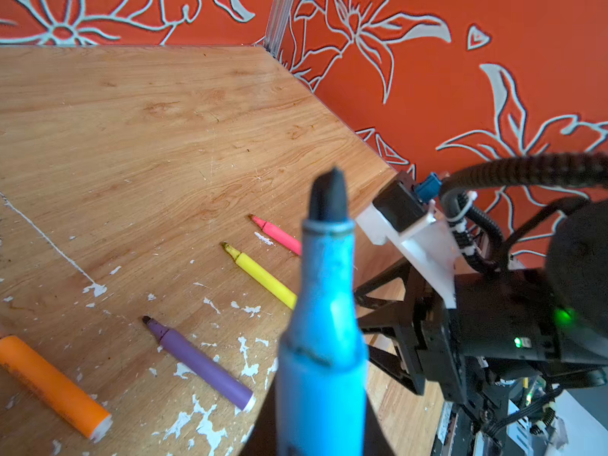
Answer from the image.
Query: what is distance of the surface at 539,141 to the camera
A) 1560 mm
B) 467 mm
C) 698 mm
D) 1044 mm
Result: B
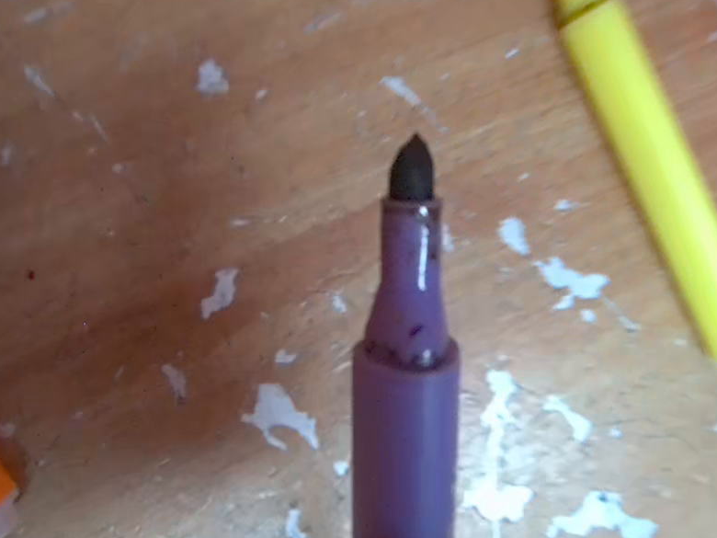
Query: what is distance of the surface at 308,97 to the camera
A) 40 mm
B) 76 mm
C) 269 mm
D) 143 mm
Result: D
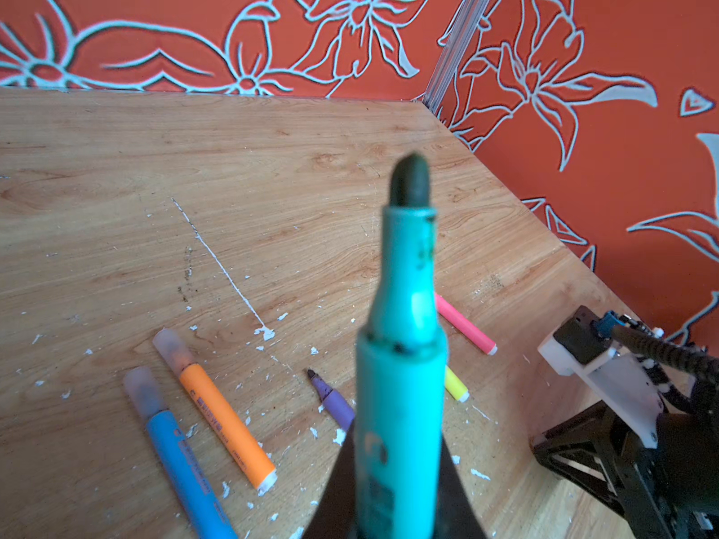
Query: what is distance of the surface at 514,467 to the camera
A) 430 mm
B) 275 mm
C) 176 mm
Result: B
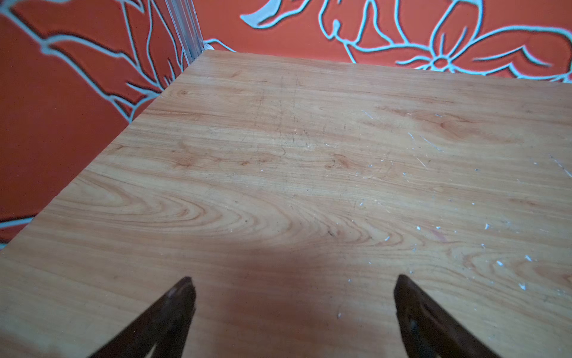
Query: what is distance of the surface at 343,265 to the camera
A) 106 mm
B) 66 mm
C) 266 mm
D) 168 mm
Result: D
